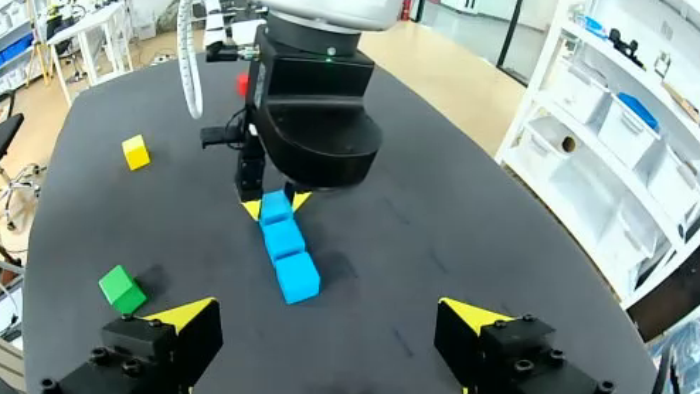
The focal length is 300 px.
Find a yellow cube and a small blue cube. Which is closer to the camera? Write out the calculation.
Yellow cube: pixel (133, 148), depth: about 32.1 cm
Small blue cube: pixel (296, 272), depth: about 23.8 cm
Compare the depths: 23.8 < 32.1
Closer: small blue cube
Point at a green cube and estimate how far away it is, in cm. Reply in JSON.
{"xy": [121, 289], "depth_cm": 20.1}
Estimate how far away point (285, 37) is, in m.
0.137
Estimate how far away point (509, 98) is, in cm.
234.7
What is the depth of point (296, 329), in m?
0.234
